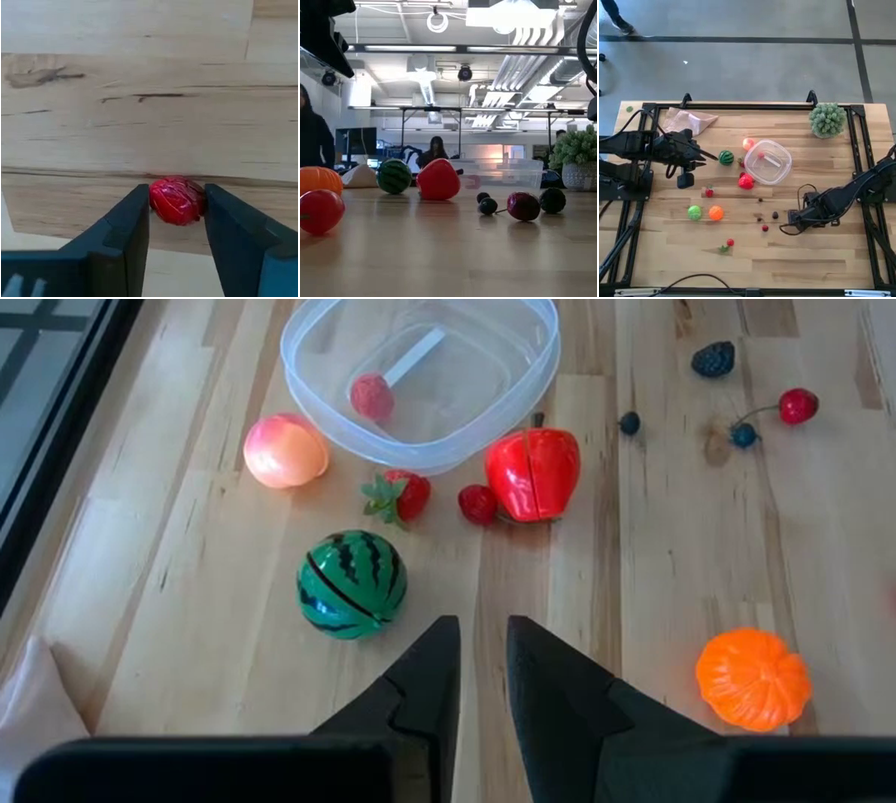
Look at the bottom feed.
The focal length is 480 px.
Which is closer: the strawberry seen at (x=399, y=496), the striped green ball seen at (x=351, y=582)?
The striped green ball is in front.
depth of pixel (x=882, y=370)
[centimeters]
It's about 33.9 centimeters away.
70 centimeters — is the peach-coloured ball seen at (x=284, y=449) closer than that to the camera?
Yes
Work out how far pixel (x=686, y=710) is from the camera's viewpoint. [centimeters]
26.6 centimeters or so.
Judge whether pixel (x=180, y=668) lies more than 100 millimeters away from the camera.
Yes
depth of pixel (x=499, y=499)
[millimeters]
It's roughly 301 millimeters from the lens.
